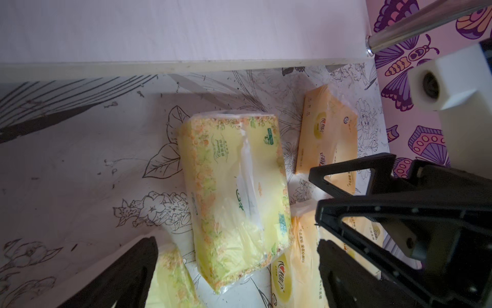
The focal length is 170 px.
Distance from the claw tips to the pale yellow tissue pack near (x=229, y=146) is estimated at 64 mm.
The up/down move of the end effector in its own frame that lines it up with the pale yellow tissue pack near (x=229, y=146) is 32 mm up.
